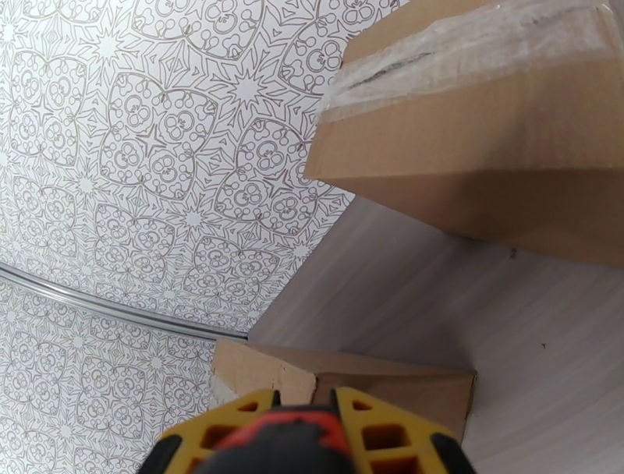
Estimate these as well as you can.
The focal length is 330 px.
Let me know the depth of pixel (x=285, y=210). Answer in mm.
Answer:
Roughly 540 millimeters
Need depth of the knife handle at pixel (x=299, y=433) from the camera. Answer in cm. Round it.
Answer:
Roughly 6 centimeters
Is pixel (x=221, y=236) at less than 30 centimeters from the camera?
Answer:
No
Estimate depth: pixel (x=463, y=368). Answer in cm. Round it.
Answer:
Roughly 25 centimeters
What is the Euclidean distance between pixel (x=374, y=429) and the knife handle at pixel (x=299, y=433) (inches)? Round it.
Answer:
Roughly 1 inch
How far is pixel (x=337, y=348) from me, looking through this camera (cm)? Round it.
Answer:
Roughly 43 centimeters
